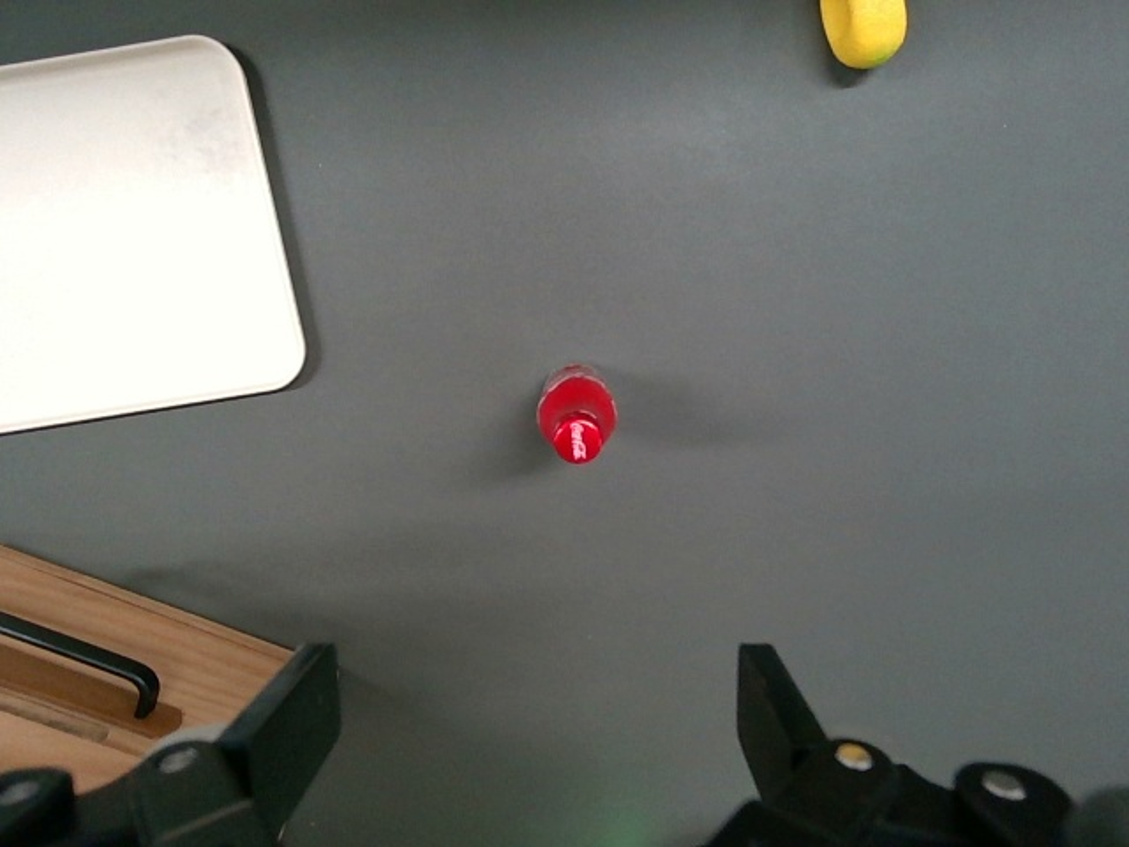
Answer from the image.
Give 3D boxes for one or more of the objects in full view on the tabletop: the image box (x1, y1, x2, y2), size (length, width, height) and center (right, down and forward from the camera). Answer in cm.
red bottle: [536, 364, 617, 464]; [4.6, 4.6, 17.4]; [0.7, -1.7, 47.9] cm

